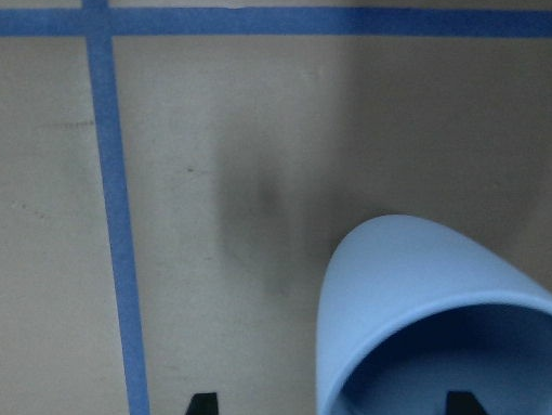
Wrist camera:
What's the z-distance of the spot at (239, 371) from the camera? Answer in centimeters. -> Approximately 23.9 centimeters.
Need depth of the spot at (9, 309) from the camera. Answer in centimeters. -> The depth is 23.1 centimeters.
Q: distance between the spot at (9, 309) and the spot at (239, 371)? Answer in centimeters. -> That's roughly 10.9 centimeters.
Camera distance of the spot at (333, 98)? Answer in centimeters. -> 20.1 centimeters from the camera.
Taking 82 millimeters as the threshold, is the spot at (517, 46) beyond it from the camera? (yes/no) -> yes
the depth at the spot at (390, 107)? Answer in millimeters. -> Roughly 202 millimeters.
